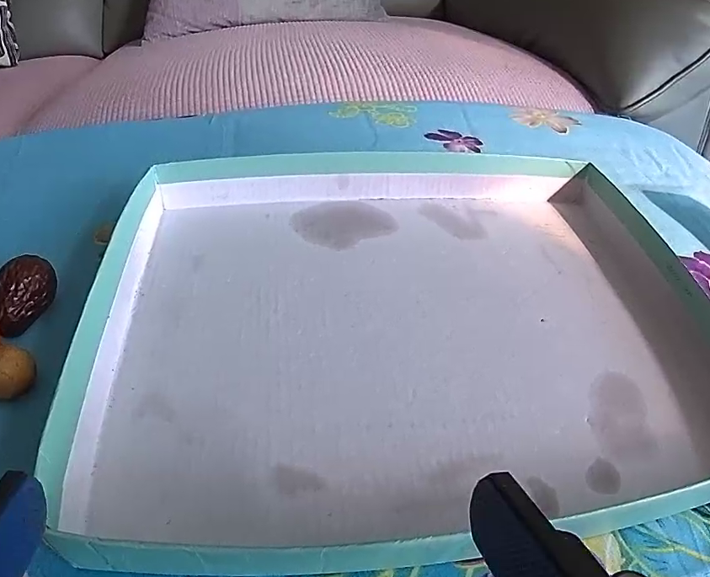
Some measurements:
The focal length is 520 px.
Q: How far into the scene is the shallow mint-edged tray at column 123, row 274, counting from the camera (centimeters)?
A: around 22.1 cm
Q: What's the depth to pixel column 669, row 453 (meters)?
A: around 0.184 m
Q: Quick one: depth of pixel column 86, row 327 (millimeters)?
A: around 185 mm
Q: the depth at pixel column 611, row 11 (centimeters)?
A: around 58.9 cm
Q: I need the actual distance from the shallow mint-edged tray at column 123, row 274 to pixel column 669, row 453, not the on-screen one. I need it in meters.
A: around 0.258 m
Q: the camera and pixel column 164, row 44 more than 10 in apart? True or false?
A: true
